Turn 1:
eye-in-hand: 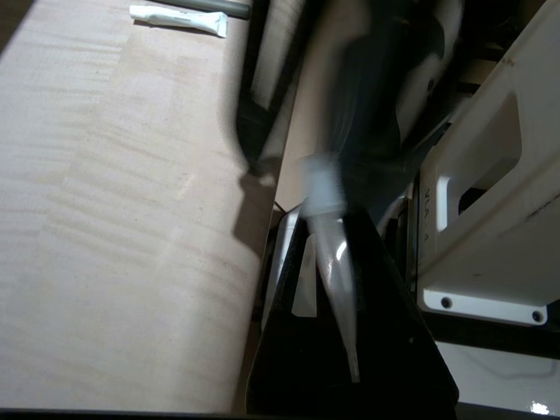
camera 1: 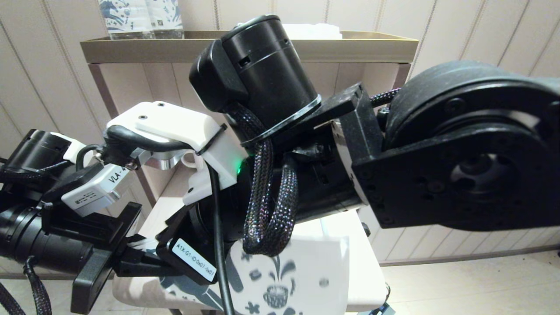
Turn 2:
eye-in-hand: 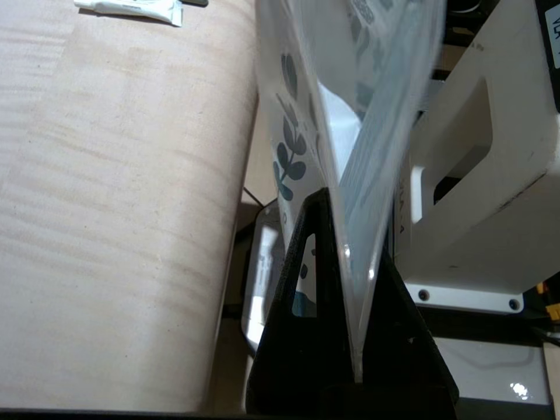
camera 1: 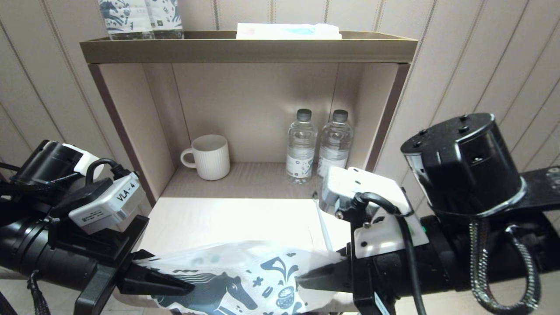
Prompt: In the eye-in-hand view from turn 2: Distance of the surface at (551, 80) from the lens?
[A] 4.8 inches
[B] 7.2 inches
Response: B

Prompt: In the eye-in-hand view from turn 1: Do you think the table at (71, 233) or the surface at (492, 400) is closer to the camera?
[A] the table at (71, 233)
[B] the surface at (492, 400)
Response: A

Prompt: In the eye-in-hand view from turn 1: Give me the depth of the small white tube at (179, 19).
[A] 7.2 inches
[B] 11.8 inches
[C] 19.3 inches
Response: B

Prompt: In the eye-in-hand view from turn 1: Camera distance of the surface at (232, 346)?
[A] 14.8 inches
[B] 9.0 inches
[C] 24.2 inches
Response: B

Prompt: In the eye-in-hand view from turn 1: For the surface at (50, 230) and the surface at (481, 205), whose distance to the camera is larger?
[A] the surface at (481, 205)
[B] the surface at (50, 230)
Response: A

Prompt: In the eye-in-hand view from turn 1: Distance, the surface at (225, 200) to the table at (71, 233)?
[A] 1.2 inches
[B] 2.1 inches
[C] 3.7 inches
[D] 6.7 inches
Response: C

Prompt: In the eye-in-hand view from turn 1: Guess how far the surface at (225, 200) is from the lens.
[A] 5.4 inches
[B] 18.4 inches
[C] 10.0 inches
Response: C

